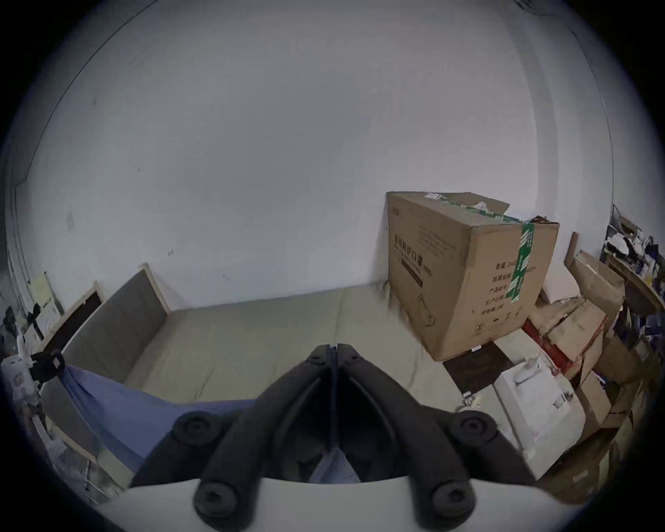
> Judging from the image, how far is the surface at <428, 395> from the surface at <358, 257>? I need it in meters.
0.74 m
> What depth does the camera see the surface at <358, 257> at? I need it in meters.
1.04 m
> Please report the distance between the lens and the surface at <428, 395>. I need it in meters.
0.48 m
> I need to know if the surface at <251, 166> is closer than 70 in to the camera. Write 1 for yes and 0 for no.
1
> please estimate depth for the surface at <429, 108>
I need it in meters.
0.70 m
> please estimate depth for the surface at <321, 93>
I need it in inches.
26 in
